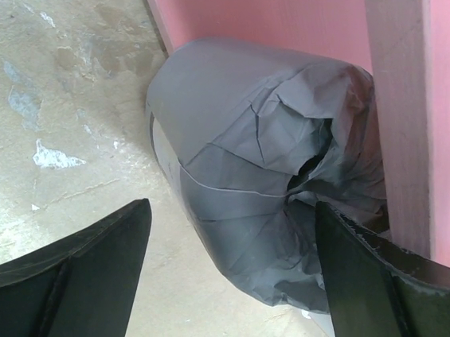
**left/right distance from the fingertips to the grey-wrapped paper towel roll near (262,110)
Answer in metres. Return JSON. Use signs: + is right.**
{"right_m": 0.012}

